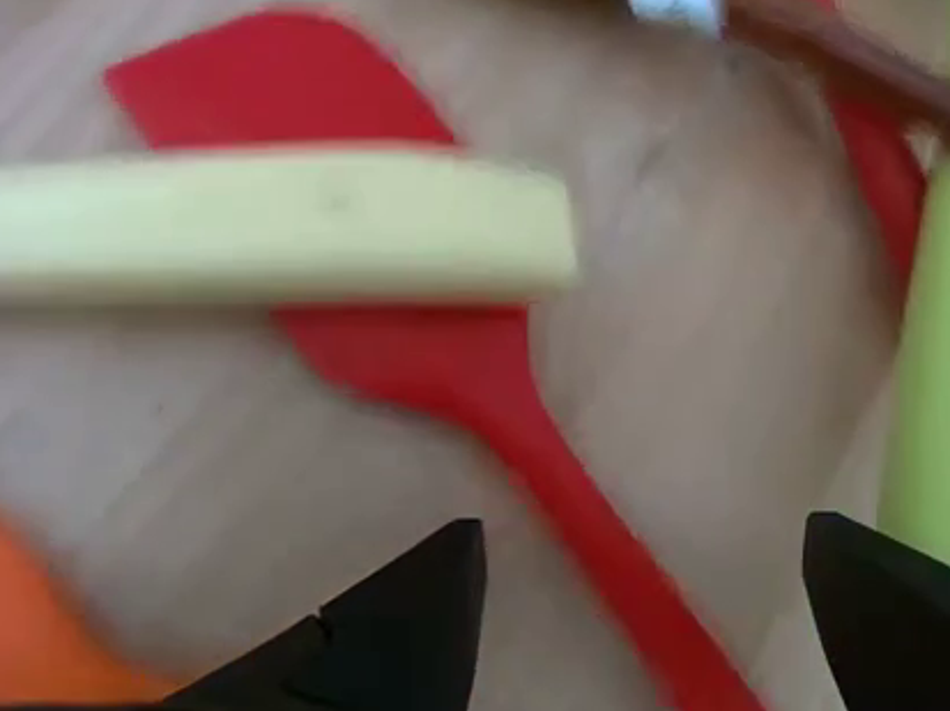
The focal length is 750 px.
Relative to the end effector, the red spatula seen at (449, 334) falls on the left.
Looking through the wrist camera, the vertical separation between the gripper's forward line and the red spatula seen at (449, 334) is 2.9 centimetres up.
